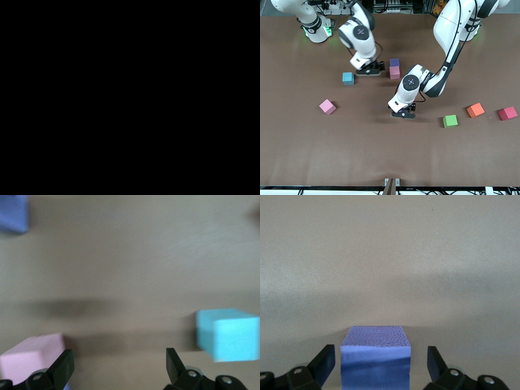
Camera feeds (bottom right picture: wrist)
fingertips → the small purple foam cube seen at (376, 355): 40 mm.
